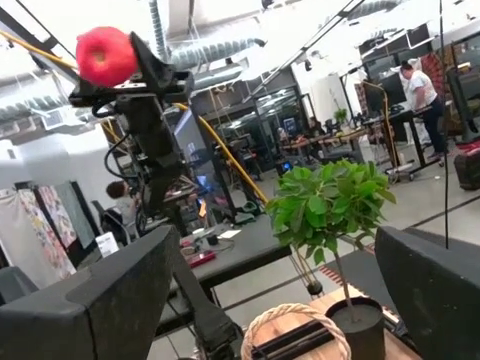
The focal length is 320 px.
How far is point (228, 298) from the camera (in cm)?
290.4
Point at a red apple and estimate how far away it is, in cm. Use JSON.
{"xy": [106, 58], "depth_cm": 41.1}
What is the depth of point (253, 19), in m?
4.930
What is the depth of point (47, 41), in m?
2.173
